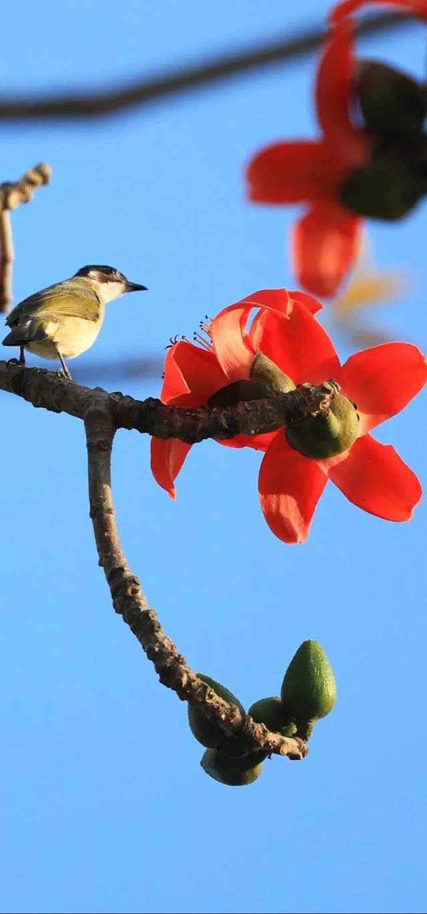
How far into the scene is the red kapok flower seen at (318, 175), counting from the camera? ~0.86 meters.
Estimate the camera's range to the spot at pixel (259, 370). ~1.26 meters.
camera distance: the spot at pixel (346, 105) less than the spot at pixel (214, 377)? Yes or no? Yes.
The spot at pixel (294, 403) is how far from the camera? ~1.22 meters.
